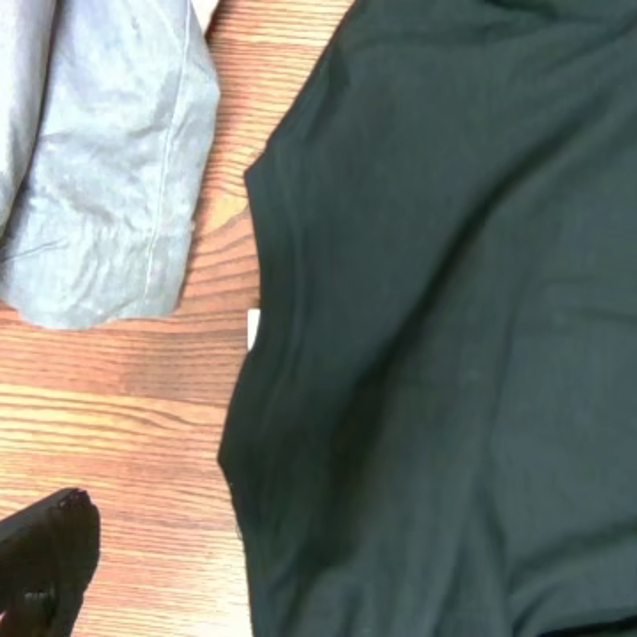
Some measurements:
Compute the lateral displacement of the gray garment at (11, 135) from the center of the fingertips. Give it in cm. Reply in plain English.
From here, 14.4 cm left.
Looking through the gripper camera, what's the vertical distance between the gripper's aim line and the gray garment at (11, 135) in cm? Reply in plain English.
You need 3.8 cm up.
